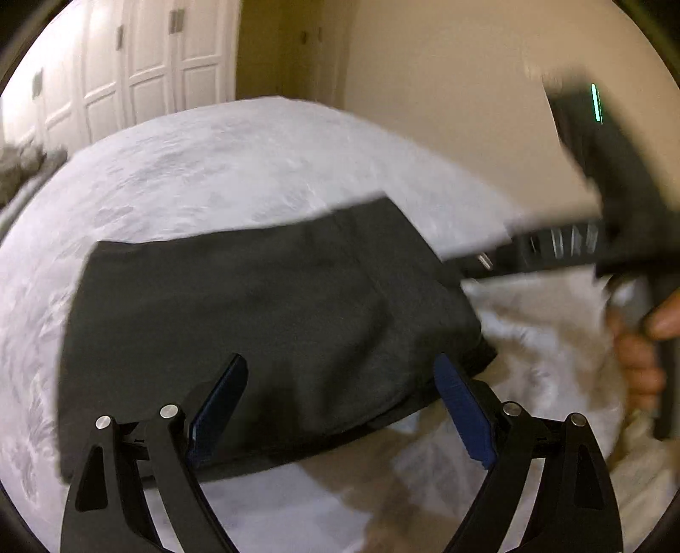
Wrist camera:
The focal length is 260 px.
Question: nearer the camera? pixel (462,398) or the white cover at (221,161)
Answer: pixel (462,398)

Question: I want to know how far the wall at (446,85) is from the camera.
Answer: around 1.352 m

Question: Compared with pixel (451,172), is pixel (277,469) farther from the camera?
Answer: no

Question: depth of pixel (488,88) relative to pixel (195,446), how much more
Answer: around 1.042 m

